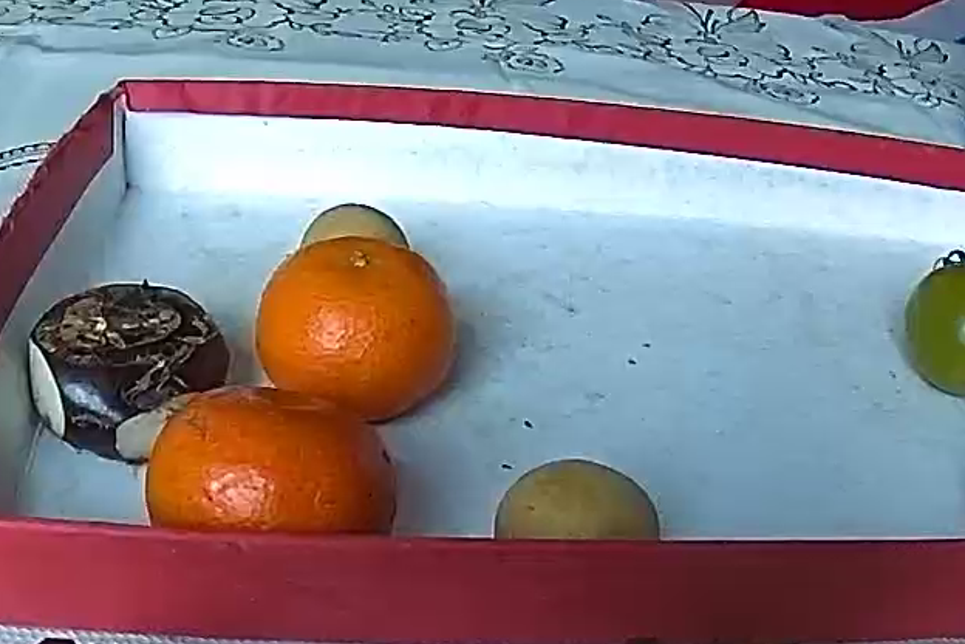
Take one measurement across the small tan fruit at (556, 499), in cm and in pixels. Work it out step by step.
Physical size ≈ 2.7 cm
Opposite edges: (501, 499), (650, 499)
Size in pixels = 650 − 501 = 149 px
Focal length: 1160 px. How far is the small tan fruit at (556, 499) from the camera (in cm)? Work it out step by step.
Distance = focal length × physical size / size in pixels = 1160 × 2.7 / 149 = 21.0 cm
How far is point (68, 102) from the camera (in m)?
0.413
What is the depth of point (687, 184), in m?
0.347
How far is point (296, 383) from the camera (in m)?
0.243
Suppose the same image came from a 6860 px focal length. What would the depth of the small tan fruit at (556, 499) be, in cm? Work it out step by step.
Distance = focal length × physical size / size in pixels = 6860 × 2.7 / 149 = 124.3 cm
